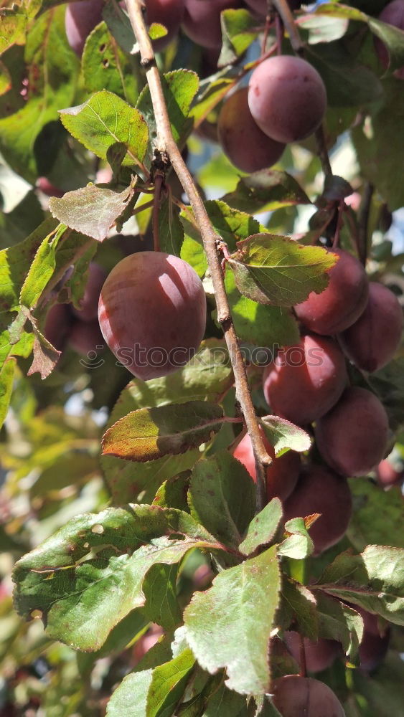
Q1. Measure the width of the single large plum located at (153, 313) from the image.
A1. The real width of the single large plum located at (153, 313) is roughly 0.036 m.

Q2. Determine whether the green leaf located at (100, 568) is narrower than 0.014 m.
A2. no

